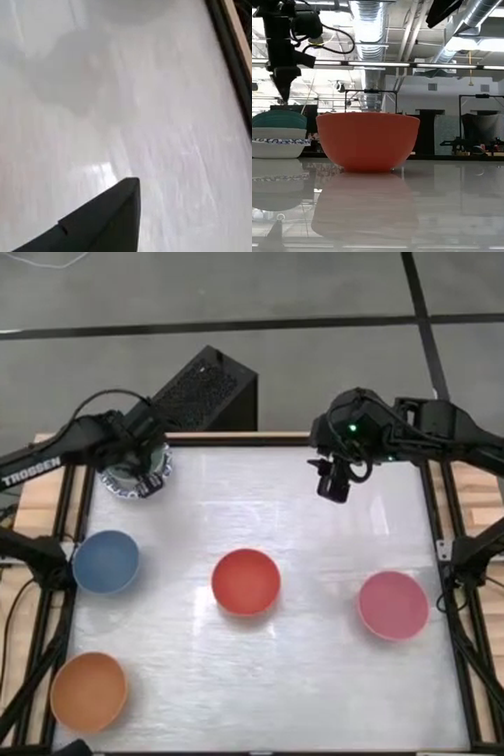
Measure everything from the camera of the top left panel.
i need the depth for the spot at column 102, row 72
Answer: Depth: 471 millimeters.
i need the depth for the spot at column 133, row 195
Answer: Depth: 93 millimeters.
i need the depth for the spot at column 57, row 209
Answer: Depth: 407 millimeters.
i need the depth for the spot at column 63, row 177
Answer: Depth: 420 millimeters.
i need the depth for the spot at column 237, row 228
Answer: Depth: 433 millimeters.
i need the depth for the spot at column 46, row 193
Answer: Depth: 411 millimeters.
